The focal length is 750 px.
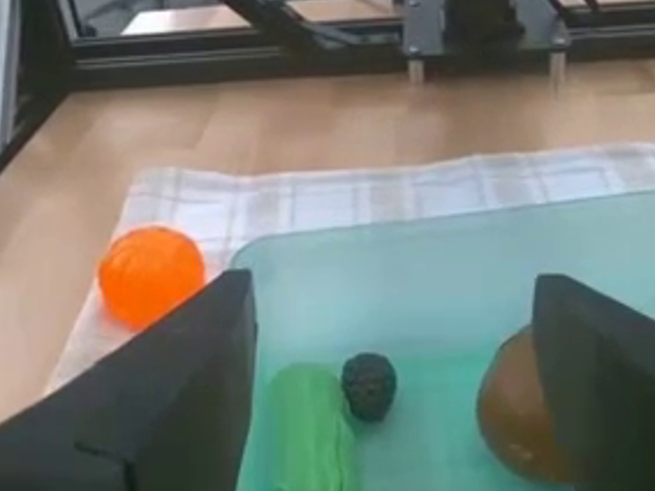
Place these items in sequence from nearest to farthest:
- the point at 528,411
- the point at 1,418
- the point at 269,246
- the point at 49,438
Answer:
the point at 49,438, the point at 528,411, the point at 269,246, the point at 1,418

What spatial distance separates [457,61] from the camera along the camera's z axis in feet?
1.861

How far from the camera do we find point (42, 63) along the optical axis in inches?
23.89

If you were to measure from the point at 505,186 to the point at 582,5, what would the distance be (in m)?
0.250

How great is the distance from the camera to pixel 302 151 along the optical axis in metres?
0.510

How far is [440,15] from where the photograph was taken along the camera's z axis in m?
0.602

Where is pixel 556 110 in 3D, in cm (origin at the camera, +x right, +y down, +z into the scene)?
(15.9, -9.4, 51.4)

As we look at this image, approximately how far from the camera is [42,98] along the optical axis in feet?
2.000

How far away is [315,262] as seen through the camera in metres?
0.318

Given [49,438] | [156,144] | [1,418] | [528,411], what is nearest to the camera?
[49,438]

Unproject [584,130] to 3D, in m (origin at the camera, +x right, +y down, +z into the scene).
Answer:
(0.169, -0.076, 0.489)

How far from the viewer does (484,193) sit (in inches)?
17.22

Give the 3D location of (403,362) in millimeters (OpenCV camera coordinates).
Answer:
(34, 51, 339)

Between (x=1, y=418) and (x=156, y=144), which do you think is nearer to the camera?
(x=1, y=418)

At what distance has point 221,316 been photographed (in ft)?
0.289

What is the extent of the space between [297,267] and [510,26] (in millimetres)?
337

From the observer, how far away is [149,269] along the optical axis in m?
0.361

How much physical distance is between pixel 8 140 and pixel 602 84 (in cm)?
44.4

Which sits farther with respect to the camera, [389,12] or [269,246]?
[389,12]

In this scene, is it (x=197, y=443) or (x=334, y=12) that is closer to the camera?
(x=197, y=443)

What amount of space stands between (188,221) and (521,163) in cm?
20.5

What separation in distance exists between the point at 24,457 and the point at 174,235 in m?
0.325

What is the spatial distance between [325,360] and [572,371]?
0.243 metres
